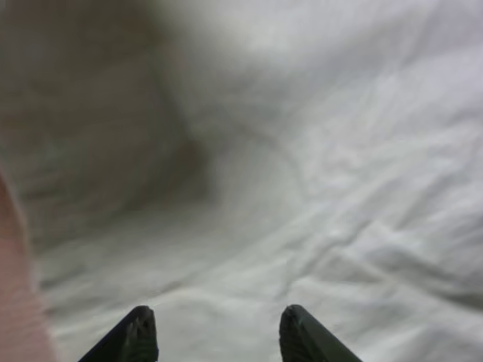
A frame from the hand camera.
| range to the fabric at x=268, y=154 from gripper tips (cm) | 9 |
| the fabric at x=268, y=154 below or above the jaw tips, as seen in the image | above |
